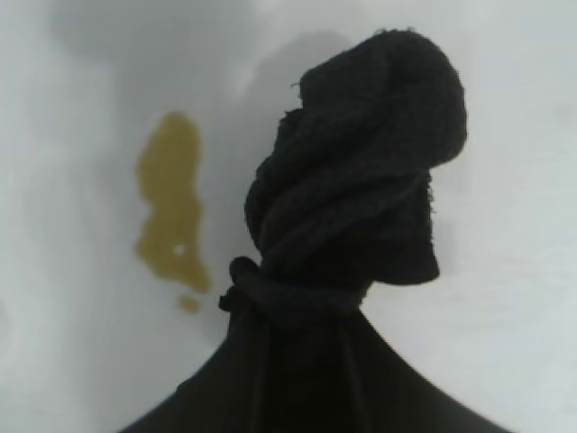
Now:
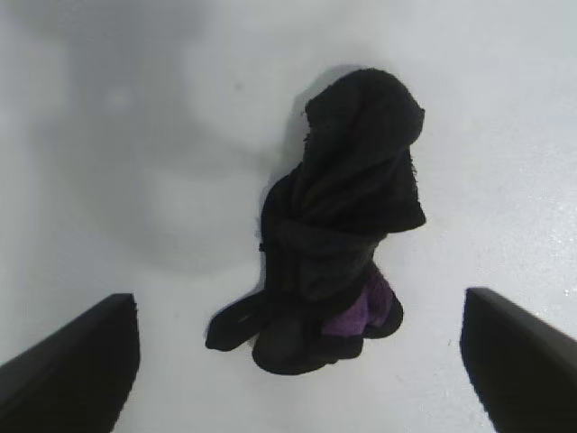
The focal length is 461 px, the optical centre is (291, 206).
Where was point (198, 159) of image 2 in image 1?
hidden
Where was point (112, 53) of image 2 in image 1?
[206, 176]
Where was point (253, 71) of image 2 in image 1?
hidden
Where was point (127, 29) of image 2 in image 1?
[224, 152]
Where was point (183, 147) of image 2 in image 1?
hidden
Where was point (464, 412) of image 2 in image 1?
out of view
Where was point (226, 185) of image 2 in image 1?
hidden
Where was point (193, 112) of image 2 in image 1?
hidden
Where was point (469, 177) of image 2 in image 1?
out of view
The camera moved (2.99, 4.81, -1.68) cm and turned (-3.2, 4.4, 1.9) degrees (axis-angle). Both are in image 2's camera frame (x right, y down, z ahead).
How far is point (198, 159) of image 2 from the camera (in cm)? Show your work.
In image 1: hidden, so can't triangulate
Depth by eye ≈ 22.0 cm
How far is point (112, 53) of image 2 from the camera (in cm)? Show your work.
In image 1: (206, 176)
Lens distortion: small
With the camera's turn undone = (206, 176) rotated by (3.2, -4.4, -1.9) degrees = (167, 153)
Disparity in y = 153 − 53 = 100 px
Pixels from centre = 153 − 206 = -53 px
Depth = (focal length × move down − pixels from centre × move ahead) / disparity = (461 × 4.81 − (-53) × (-1.68)) / 100 = (2217.41 − 89.04) / 100 = 2128.37 / 100 = 21.3 cm
